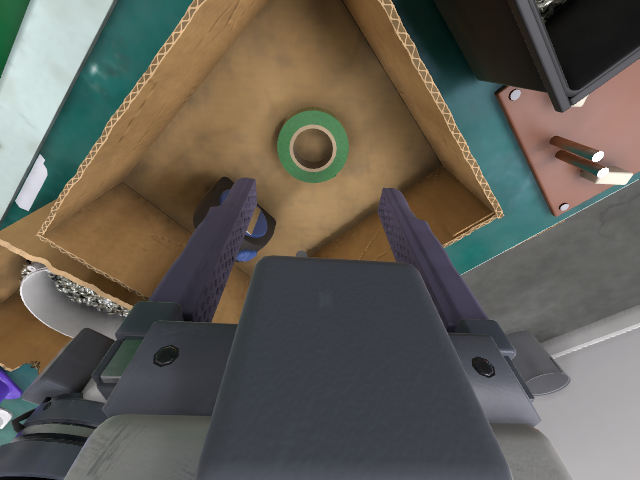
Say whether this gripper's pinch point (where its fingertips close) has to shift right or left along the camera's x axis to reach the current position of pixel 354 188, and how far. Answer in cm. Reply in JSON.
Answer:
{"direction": "right", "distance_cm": 3.6}

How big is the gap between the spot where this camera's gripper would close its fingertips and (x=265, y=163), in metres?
0.119

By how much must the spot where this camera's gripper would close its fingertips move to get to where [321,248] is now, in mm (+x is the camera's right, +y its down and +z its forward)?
(2, 37, 155)

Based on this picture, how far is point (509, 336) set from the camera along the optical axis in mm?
1632

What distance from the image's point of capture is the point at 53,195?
284mm

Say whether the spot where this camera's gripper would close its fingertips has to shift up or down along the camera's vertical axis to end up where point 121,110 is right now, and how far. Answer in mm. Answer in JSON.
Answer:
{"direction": "up", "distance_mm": 43}

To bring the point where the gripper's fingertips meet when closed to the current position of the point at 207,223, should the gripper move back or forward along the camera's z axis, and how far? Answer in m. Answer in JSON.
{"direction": "back", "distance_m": 0.051}

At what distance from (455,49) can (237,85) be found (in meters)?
0.177

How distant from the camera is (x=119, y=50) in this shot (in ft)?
0.701

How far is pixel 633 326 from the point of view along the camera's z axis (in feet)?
4.802

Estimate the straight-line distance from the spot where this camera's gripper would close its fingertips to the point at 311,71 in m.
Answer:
0.121

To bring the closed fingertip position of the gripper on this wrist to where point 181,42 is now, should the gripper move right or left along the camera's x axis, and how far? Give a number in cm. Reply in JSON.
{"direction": "left", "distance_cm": 6.8}

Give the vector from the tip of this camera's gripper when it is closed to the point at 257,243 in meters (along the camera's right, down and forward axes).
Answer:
(-0.055, 0.030, 0.078)

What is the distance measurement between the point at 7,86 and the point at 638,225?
193.5 cm

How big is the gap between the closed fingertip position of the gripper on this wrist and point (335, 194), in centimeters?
11.8

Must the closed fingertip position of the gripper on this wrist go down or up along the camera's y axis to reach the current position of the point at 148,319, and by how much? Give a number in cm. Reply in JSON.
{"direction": "down", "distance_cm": 4.8}

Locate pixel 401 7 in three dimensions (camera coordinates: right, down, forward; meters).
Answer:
(0.060, -0.171, 0.200)

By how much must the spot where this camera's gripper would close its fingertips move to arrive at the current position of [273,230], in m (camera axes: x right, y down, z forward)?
(-0.047, 0.017, 0.113)

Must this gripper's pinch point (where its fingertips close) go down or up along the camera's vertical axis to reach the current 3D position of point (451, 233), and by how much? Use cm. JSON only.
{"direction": "down", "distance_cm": 2.2}

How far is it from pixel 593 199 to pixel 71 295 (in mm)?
615
